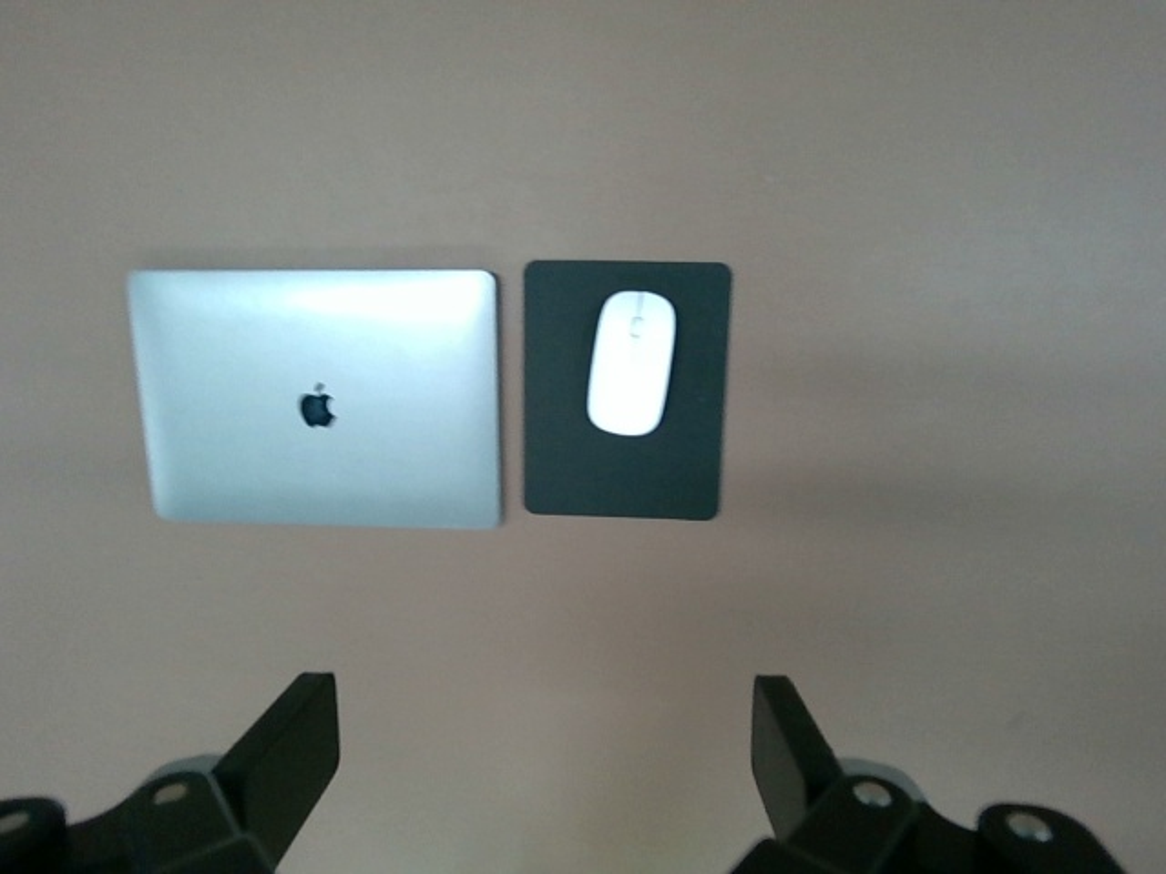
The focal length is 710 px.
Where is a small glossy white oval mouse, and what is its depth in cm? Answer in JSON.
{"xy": [633, 363], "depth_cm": 54.9}
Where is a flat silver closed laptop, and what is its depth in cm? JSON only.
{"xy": [319, 396], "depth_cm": 58.0}
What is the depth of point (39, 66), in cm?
54.8
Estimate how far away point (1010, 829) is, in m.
0.096
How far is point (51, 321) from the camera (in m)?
0.587
